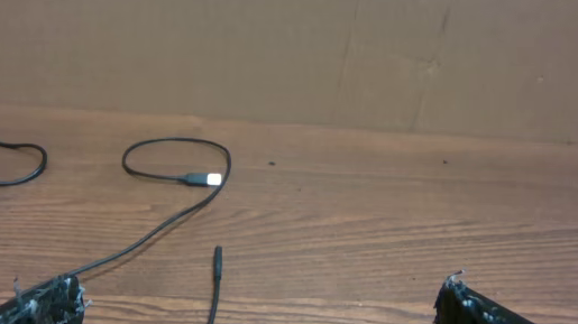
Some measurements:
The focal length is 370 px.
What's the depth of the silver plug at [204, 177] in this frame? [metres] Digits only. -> 0.433
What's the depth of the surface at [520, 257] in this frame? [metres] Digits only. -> 0.391
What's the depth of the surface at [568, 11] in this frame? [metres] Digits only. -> 0.594
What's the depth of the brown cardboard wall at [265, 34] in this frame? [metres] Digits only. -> 0.562
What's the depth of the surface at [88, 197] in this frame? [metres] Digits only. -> 0.381
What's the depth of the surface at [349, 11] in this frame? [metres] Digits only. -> 0.560
